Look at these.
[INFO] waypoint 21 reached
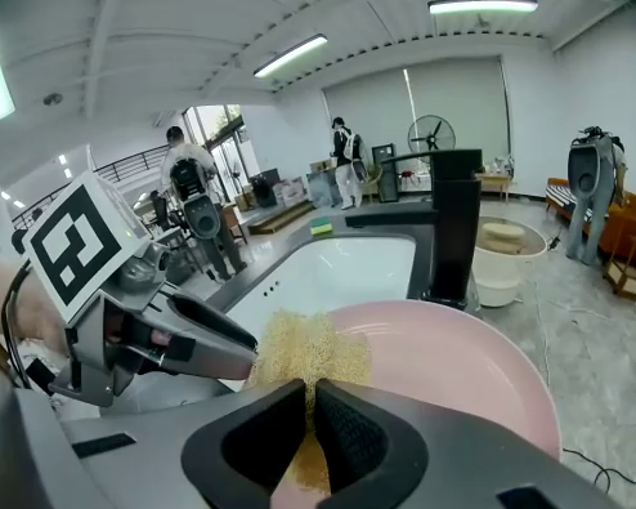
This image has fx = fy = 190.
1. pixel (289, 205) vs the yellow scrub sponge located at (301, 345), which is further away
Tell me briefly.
Pixel (289, 205), by depth.
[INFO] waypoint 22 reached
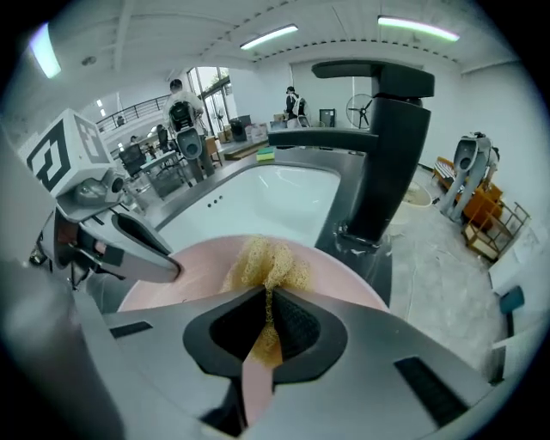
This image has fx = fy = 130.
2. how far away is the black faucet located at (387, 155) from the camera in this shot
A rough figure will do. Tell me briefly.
It's roughly 8 centimetres from the lens.
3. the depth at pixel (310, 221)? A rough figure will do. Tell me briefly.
Its depth is about 33 centimetres.
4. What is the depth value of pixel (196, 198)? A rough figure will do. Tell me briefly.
I'd estimate 30 centimetres.
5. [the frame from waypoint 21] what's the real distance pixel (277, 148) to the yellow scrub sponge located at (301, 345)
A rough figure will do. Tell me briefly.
Roughly 508 centimetres in a straight line.
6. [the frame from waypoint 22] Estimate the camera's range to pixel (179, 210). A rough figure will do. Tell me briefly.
27 centimetres from the camera.
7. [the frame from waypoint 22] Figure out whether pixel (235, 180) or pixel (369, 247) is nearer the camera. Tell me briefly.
Pixel (369, 247) is nearer the lens.
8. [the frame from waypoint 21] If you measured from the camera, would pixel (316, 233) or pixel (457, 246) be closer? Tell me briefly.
That would be pixel (457, 246).
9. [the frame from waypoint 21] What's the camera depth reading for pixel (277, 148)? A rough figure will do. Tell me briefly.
It's roughly 438 centimetres from the lens.
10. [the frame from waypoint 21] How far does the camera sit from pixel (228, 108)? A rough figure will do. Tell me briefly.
About 467 centimetres.
